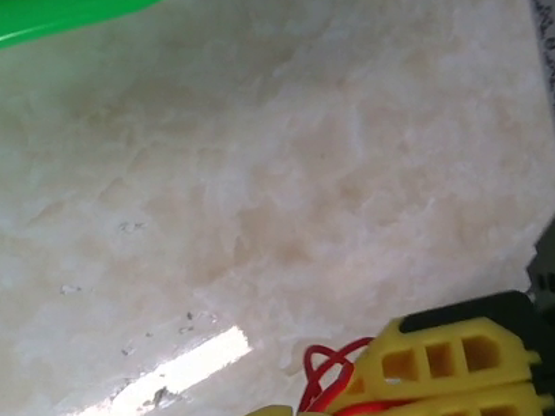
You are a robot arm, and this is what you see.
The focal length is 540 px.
I'd like the distance from the camera to pixel <529, 317>.
A) 0.70 m
B) 0.07 m
C) 0.15 m
D) 0.32 m
=> C)
What's the spatial distance between pixel <384, 200> and pixel <503, 0>?
A) 0.24 m
B) 0.47 m
=> A)
How far off is pixel <208, 29> from whoever took this picture?
A) 0.36 m
B) 1.11 m
C) 0.63 m
D) 1.95 m
=> A)
Depth of pixel <373, 19> from the viewer?
A) 0.30 m
B) 0.43 m
=> B)
Based on this photo, what's the distance between pixel <128, 363> and pixel <529, 317>?
A) 0.16 m
B) 0.42 m
C) 0.69 m
D) 0.26 m
=> D)
Give the 3D distance separating pixel <136, 121> and pixel <208, 29>.
A) 0.15 m
B) 0.04 m
C) 0.08 m
D) 0.02 m
=> C)
